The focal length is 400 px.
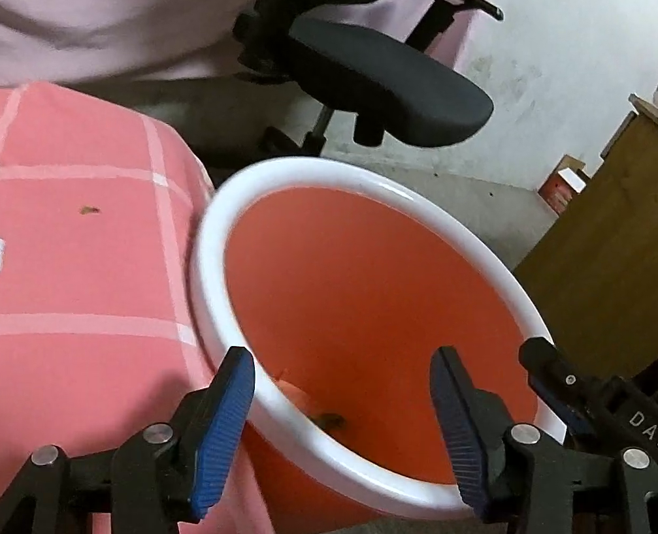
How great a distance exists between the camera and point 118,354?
145 millimetres

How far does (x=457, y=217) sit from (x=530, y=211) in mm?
694

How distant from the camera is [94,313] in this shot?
152 millimetres

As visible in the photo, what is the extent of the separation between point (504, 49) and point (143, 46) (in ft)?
3.957

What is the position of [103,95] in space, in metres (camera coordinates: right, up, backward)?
(-0.574, 0.428, -0.831)

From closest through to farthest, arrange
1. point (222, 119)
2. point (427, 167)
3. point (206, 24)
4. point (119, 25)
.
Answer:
point (119, 25) < point (206, 24) < point (222, 119) < point (427, 167)

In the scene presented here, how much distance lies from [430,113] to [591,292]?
52.6 cm

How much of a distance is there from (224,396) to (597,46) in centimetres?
207.2

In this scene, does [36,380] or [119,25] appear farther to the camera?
[119,25]

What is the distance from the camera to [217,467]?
76 millimetres

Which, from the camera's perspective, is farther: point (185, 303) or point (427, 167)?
point (427, 167)

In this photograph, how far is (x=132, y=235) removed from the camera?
19.0 centimetres

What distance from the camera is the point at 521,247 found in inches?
59.90

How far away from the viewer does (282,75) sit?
0.555 metres

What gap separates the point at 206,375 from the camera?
0.160m

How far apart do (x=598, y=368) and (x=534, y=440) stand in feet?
2.738

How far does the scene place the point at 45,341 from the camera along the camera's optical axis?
13.0 cm

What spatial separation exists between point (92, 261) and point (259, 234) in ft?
0.420

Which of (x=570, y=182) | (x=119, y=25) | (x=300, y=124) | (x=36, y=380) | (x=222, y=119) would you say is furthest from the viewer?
(x=570, y=182)

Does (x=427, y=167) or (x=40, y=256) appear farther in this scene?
(x=427, y=167)

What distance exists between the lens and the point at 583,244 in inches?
28.65

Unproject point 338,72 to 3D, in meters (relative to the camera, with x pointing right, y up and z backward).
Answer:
(0.012, 0.264, -0.500)

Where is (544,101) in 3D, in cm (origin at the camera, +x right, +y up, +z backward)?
(98.1, 74.9, -152.2)
